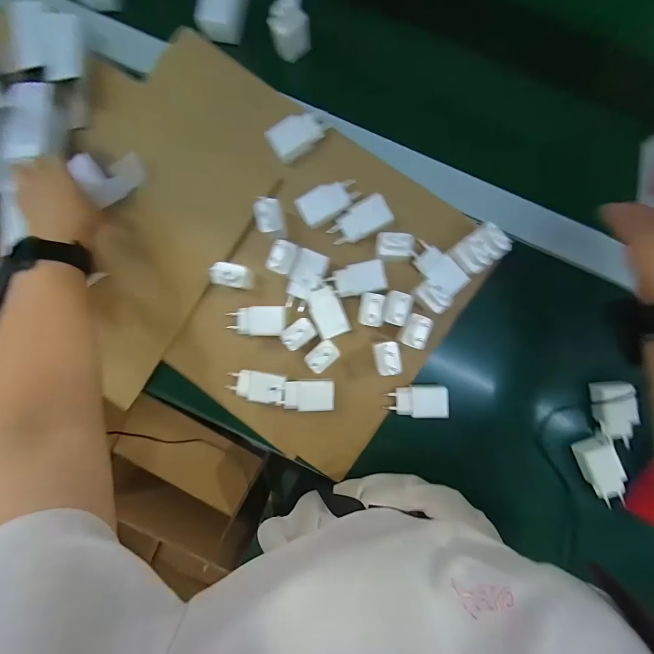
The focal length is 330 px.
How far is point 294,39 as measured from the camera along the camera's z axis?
0.436 metres

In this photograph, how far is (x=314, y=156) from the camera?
1.456ft

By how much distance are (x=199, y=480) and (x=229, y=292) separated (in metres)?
0.864

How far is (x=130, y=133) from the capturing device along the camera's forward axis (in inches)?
17.34

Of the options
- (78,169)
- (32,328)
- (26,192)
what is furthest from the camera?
(78,169)

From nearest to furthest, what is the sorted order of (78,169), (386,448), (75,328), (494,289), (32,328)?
(32,328)
(75,328)
(78,169)
(494,289)
(386,448)

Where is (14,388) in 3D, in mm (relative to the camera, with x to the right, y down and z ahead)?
(-211, 41, 222)

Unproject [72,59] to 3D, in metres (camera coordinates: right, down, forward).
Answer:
(-0.341, -0.358, 0.440)

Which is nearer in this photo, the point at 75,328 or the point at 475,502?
the point at 75,328

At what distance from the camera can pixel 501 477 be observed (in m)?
0.477

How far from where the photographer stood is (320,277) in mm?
424

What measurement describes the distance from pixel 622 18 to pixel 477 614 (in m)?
0.737

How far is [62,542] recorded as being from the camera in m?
0.174

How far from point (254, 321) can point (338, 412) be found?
16.7cm

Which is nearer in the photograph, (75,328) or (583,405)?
(75,328)

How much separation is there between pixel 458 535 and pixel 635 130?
57.5 cm

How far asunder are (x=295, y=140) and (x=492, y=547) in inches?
18.52

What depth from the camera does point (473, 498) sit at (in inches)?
19.43

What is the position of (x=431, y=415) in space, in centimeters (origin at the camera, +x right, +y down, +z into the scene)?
(13.3, 11.3, 41.9)

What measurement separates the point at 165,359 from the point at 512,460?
515 mm

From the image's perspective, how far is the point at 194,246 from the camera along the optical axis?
1.463ft

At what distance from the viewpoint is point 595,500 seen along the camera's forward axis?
0.420m

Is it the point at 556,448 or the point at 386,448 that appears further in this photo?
the point at 386,448
